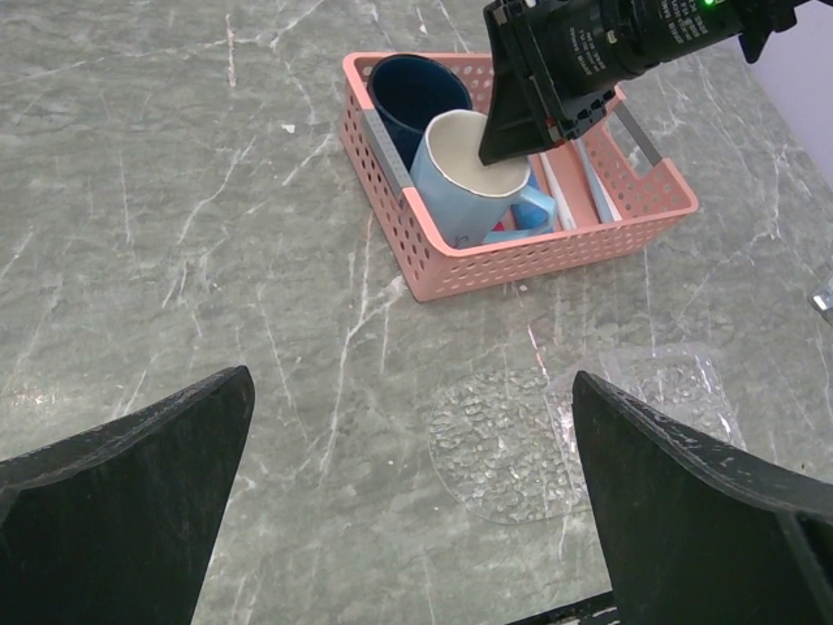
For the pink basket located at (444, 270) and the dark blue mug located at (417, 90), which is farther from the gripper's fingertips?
the dark blue mug
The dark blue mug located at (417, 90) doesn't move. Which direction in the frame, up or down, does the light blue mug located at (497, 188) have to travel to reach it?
up
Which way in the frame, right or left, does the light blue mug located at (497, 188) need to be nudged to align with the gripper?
left
